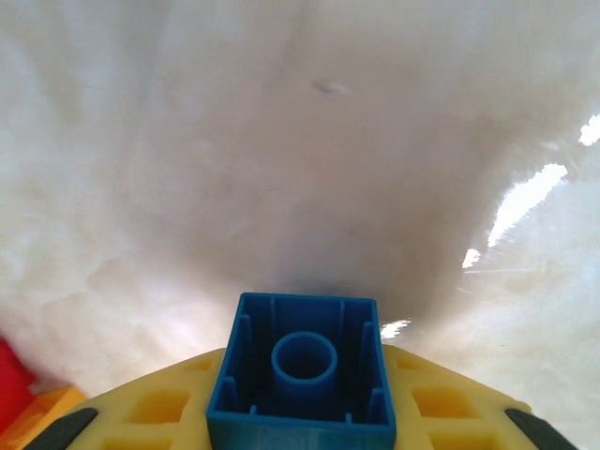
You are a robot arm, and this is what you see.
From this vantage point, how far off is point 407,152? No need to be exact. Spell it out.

Eight centimetres.

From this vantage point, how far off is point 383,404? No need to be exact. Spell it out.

Seven centimetres.

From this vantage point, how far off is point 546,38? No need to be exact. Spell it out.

Six centimetres.

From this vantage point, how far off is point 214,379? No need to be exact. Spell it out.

Seven centimetres.

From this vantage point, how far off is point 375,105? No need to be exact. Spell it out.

Seven centimetres.

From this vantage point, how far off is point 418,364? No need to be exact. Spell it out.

Eight centimetres.

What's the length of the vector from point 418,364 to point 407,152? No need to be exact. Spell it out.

Five centimetres.

